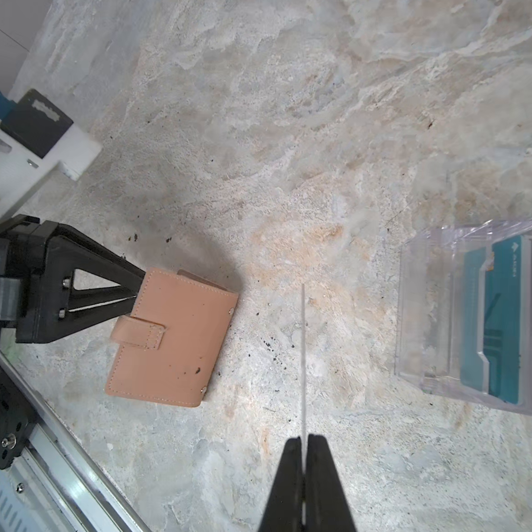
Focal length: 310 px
Q1. For a two-finger grasp, how wide is the tan leather card holder? Tell me briefly.
A1. Approximately 0.091 metres.

Q2. Range to the tan leather card holder? Tell me briefly.
A2. It's 0.257 metres away.

